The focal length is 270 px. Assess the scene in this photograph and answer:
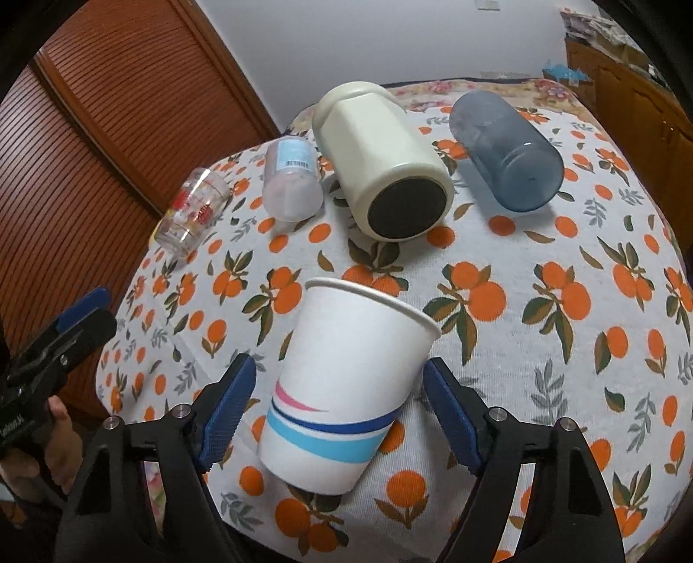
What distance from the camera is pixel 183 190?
0.903 feet

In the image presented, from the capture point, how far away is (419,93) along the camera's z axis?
91.5 cm

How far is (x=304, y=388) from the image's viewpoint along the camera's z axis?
9.6 centimetres

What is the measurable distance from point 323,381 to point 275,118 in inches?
101.30

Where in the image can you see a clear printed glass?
(190, 212)

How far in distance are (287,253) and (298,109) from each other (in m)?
2.319

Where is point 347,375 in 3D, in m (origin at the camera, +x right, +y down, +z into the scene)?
(0.003, 0.032, 0.093)

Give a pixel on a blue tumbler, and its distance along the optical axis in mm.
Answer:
(506, 150), 134 mm

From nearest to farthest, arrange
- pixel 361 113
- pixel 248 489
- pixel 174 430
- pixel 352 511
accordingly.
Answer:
pixel 174 430 < pixel 352 511 < pixel 248 489 < pixel 361 113

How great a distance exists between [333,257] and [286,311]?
0.178ft

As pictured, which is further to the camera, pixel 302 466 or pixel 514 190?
pixel 514 190

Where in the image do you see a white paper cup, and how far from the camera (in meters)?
(346, 380), 0.093 meters

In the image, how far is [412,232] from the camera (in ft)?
0.585

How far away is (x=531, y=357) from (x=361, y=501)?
0.123 meters

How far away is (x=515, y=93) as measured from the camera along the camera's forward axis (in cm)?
71.3

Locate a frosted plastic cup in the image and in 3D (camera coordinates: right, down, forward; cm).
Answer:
(292, 181), at (-3.9, -8.7, 20.7)

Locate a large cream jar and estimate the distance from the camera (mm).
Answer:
(381, 160), 138 mm

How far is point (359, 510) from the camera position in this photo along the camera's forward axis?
0.107 m

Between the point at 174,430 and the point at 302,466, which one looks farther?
the point at 302,466

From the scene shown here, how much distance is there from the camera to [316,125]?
0.204 metres

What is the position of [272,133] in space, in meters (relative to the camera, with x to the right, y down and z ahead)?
(-0.364, -0.830, 1.240)

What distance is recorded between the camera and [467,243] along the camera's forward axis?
0.170m

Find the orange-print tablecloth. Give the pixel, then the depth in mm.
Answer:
(540,312), 127 mm
